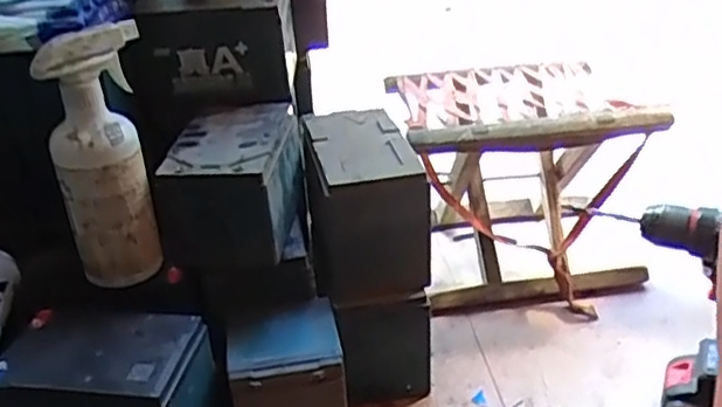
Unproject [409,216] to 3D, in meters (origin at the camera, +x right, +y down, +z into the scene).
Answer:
(0.045, 0.013, 0.704)

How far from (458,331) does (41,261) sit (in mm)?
458

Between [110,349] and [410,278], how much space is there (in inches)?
11.40

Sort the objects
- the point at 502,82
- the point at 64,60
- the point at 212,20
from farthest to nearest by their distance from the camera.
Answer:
the point at 502,82
the point at 212,20
the point at 64,60

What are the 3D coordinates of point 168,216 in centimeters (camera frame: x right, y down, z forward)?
(-16.5, 1.2, 64.5)

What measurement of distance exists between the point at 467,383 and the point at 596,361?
0.486 ft

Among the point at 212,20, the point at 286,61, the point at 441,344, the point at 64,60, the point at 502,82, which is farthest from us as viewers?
the point at 502,82

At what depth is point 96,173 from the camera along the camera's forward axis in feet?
1.942

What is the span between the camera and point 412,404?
78.3 centimetres

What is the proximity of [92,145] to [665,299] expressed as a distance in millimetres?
672

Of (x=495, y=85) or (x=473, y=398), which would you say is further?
(x=495, y=85)

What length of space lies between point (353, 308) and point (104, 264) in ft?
0.760

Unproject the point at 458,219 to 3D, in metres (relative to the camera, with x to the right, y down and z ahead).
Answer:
(0.135, 0.022, 1.040)

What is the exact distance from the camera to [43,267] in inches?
27.98

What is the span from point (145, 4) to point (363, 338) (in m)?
0.369

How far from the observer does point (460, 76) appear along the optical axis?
92.7 cm

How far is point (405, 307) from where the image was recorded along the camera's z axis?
0.729 m

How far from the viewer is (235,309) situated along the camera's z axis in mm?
684

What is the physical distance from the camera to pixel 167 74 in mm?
712

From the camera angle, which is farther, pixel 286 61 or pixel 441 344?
pixel 441 344

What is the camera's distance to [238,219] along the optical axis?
0.653 m

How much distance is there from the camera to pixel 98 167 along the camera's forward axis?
591 mm
